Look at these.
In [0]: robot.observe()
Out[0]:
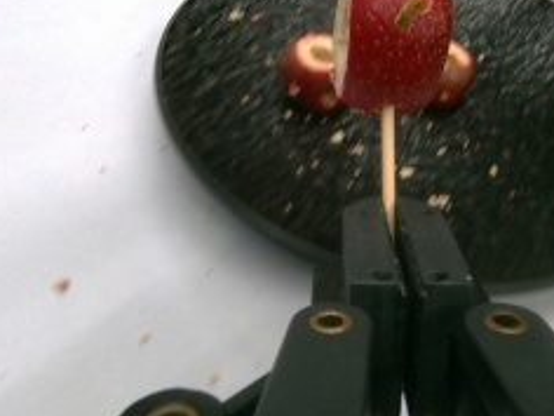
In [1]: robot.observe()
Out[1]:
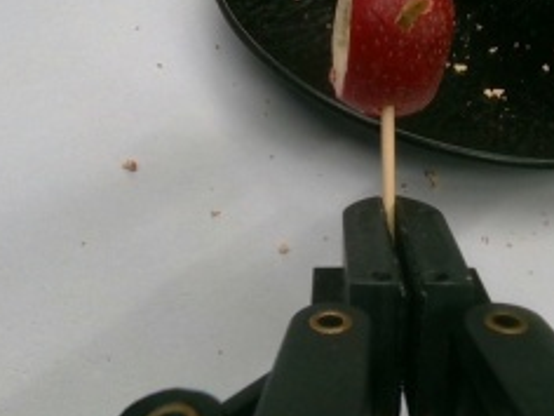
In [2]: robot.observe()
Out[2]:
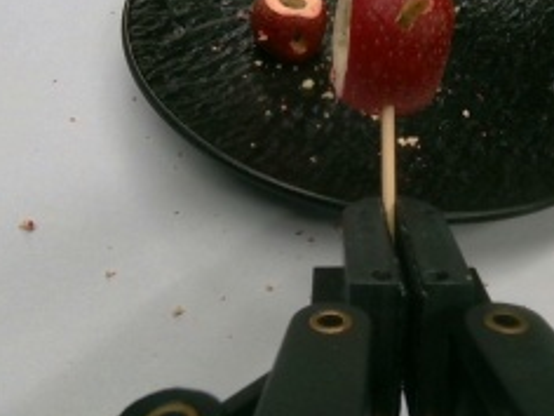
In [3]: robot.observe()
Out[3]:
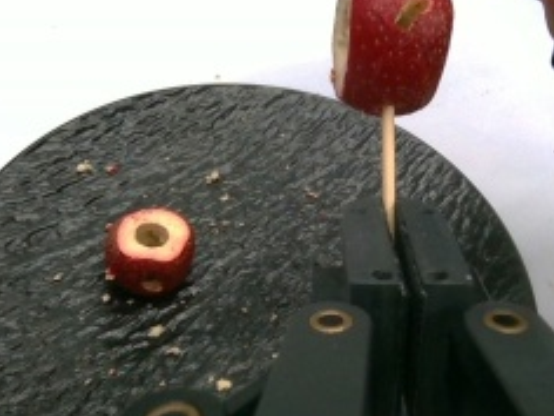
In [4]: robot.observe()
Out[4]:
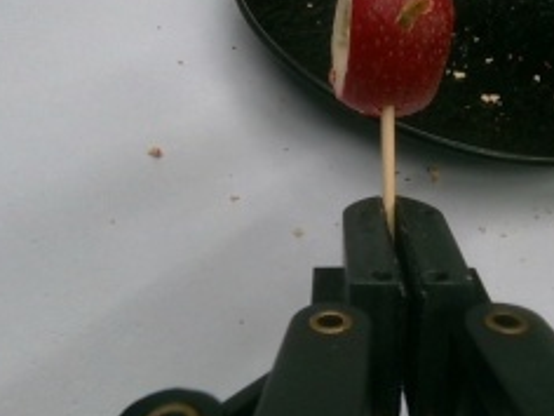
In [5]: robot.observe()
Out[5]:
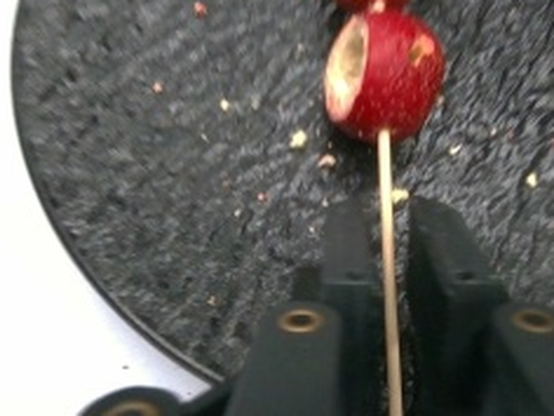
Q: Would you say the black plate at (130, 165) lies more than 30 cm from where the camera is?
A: no
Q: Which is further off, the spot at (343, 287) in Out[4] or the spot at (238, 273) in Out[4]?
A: the spot at (238, 273) in Out[4]
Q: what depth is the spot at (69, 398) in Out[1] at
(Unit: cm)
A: about 12.7 cm
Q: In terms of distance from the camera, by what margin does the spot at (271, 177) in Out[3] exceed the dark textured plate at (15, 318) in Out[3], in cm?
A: about 6.6 cm
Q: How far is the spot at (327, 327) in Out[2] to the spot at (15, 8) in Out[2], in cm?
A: about 23.1 cm
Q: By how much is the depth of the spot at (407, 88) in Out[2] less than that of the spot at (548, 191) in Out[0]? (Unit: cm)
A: 9.5 cm
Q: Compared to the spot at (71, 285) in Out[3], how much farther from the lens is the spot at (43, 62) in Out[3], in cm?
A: about 10.5 cm
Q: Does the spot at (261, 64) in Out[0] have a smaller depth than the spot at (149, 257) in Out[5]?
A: no
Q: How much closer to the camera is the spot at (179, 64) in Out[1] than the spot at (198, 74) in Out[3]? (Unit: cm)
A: 10.4 cm
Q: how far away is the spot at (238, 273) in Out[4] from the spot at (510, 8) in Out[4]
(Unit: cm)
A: about 19.0 cm
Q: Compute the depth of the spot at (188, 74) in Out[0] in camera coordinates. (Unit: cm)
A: about 19.9 cm
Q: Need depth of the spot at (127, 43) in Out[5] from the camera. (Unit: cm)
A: about 13.9 cm
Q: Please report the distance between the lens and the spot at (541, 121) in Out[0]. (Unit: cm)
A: about 20.8 cm
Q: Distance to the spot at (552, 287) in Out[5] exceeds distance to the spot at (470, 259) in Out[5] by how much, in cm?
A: about 3.5 cm
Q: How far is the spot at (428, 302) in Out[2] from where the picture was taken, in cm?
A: about 7.0 cm
